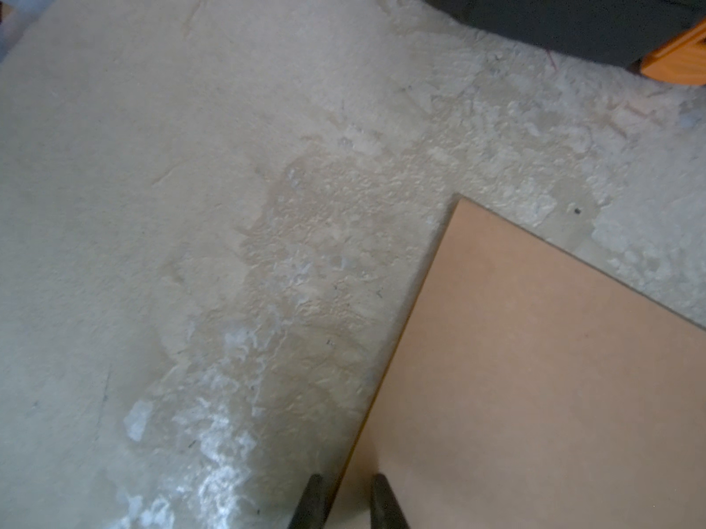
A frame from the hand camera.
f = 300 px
The desk near <116, 230> lies at roughly 9.8 cm from the camera.
The spot at pixel <417, 20> is at a depth of 11.8 cm.
The spot at pixel <230, 147> and the desk near <116, 230> are 4.5 cm apart.
The distance of the spot at pixel <506, 481> from the spot at pixel <246, 180> is about 13.4 cm.
Seen from the camera, the spot at pixel <506, 481> lies at a depth of 10.3 cm.
The spot at pixel <265, 98> and the spot at pixel <370, 484> sit about 12.8 cm from each other.
Seen from the camera, the spot at pixel <230, 147> lies at a depth of 10.4 cm.
